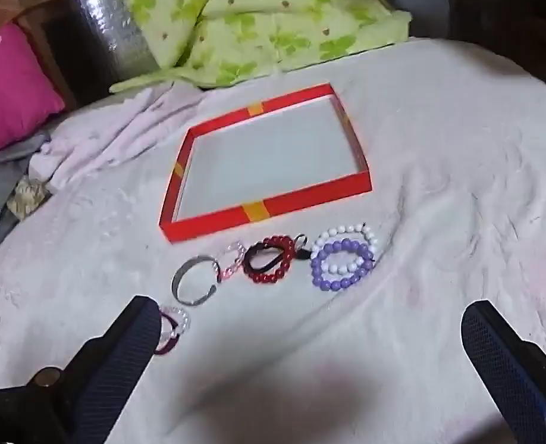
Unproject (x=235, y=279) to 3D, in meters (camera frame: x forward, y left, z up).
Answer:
(0.387, 0.041, -0.061)

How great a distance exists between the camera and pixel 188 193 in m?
0.526

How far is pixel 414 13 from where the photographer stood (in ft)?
3.316

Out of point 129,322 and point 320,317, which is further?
point 320,317

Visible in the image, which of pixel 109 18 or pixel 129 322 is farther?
pixel 109 18

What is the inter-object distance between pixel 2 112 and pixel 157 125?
50.3 centimetres

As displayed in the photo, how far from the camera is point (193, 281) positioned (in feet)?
1.329

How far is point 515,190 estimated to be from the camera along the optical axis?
34.4 cm

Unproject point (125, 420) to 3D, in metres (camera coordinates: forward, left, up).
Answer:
(0.303, 0.148, -0.197)

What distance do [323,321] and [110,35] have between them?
1.202 metres

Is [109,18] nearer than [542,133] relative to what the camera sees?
No

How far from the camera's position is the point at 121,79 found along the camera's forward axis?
3.787 ft

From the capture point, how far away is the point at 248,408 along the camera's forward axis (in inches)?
11.21

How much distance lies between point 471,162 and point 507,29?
0.840 meters

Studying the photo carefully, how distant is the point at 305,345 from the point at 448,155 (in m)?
0.297

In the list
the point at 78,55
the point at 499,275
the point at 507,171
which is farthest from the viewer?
the point at 78,55

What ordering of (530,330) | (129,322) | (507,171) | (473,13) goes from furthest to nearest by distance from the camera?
(473,13)
(507,171)
(530,330)
(129,322)

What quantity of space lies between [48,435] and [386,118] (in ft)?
1.826

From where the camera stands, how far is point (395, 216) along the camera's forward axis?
375 mm

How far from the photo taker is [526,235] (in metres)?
0.302

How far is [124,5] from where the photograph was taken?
3.206ft

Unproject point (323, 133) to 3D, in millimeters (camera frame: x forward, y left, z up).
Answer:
(528, -75, 132)

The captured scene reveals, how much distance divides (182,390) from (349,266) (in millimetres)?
201
